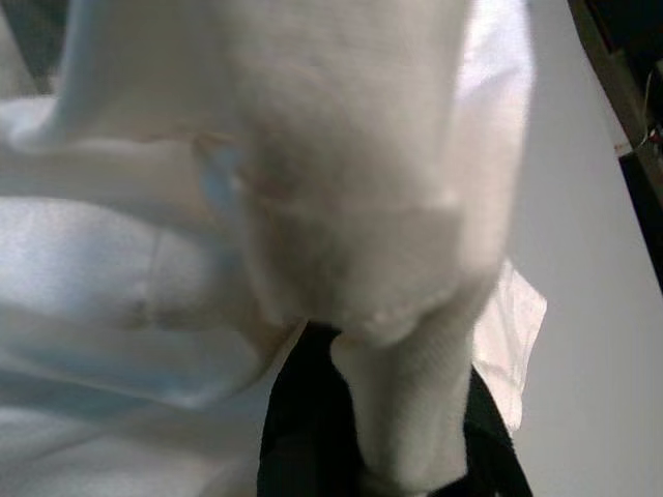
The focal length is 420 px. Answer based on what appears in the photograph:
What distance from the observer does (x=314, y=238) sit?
62 mm

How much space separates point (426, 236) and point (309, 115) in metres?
0.025

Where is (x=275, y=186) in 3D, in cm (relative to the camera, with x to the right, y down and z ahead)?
(-0.8, -0.9, 6.3)

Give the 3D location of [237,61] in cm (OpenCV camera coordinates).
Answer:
(-1.4, -2.7, 6.3)

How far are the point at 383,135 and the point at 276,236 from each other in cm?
2.2

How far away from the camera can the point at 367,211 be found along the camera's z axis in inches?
2.42

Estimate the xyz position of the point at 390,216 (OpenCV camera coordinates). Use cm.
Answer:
(0.9, -0.4, 6.2)

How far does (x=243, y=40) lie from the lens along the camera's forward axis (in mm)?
61

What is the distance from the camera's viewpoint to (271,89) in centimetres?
6.1

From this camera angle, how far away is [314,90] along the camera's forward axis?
0.060m

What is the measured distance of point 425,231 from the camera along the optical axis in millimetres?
62

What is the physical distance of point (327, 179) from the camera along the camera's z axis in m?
0.060

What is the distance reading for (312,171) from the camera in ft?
0.198

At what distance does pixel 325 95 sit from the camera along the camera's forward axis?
0.198ft
